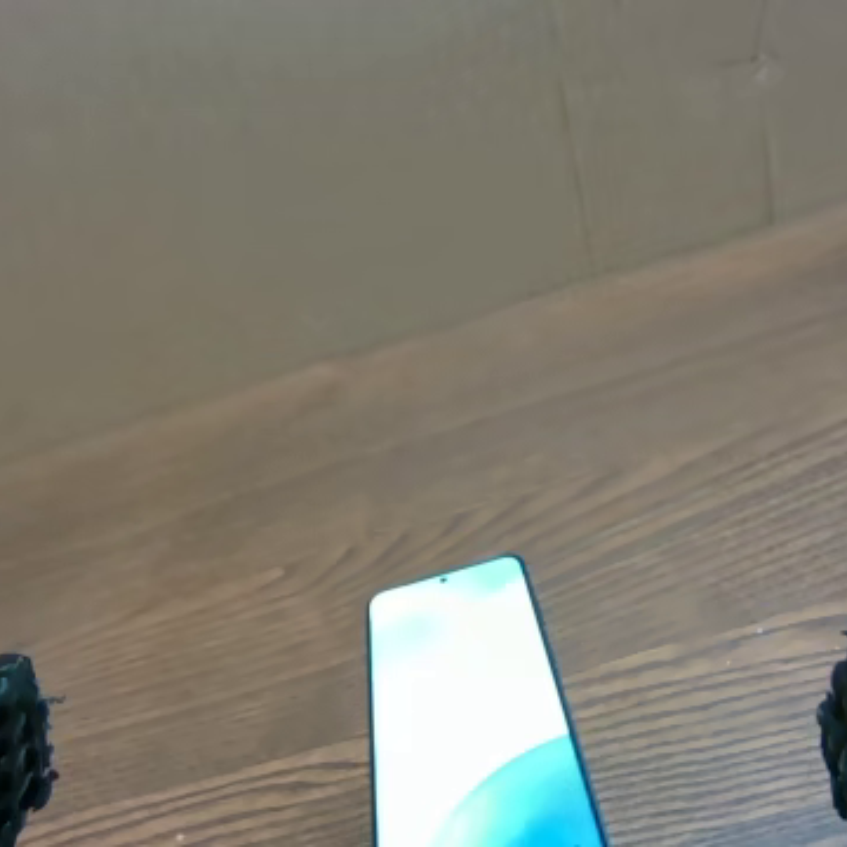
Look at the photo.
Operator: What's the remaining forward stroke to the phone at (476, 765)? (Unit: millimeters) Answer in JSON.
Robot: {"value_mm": 119}
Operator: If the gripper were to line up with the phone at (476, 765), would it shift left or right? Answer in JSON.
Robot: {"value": "right"}
